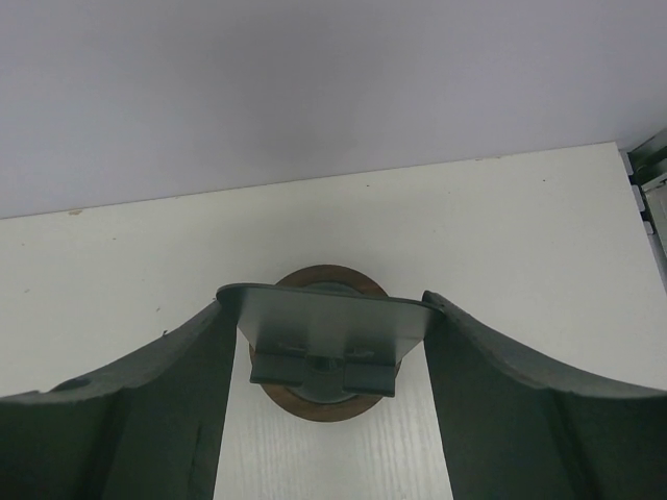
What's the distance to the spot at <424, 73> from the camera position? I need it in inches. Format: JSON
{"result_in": 7.7}
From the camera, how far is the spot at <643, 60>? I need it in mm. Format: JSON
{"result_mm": 209}
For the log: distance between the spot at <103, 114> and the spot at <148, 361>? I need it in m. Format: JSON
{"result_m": 0.157}
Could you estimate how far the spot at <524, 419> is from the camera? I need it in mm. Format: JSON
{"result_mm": 71}
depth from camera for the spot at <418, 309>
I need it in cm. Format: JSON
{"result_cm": 11.3}
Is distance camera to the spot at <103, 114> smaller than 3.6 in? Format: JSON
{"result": false}
